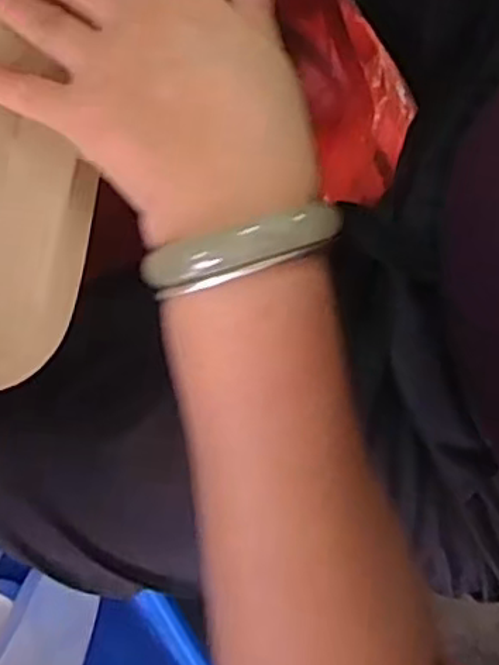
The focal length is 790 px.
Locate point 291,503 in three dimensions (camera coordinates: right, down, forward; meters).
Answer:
(0.014, 0.057, 0.282)

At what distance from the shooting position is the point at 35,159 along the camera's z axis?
32.1 centimetres

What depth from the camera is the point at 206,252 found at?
0.833 feet

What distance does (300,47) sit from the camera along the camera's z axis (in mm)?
919

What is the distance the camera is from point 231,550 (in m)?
0.291

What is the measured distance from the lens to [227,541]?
11.45 inches

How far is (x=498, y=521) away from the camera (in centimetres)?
46.5

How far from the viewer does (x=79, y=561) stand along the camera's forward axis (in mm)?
504

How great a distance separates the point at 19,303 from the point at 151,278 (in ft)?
0.233

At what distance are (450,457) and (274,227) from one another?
238 millimetres

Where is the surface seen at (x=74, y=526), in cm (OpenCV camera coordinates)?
(-10.5, 11.3, 48.6)

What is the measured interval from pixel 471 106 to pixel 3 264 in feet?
0.901

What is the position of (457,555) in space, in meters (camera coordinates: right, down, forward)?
(0.121, 0.128, 0.494)

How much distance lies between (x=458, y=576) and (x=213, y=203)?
0.332 meters

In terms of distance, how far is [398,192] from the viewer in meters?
0.473

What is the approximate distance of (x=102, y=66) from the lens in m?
0.274

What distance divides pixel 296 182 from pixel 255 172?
0.048 ft

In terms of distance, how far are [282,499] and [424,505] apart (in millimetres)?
211
